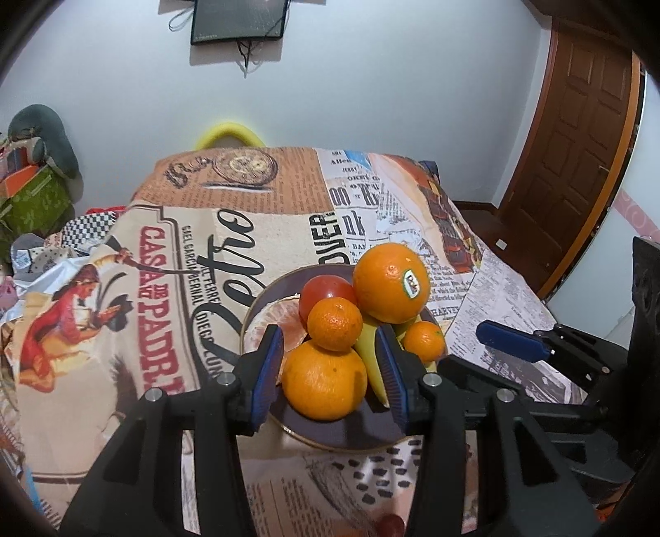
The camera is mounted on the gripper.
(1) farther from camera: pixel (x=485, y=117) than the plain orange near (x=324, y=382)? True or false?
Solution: true
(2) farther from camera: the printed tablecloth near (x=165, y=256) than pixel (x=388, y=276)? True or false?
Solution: true
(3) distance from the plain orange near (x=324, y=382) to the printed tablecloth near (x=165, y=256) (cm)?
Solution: Looks like 25 cm.
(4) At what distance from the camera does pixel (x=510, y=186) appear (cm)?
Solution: About 164 cm from the camera.
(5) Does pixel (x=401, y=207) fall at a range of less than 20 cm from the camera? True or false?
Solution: false
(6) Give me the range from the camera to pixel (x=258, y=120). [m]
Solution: 1.01 m.
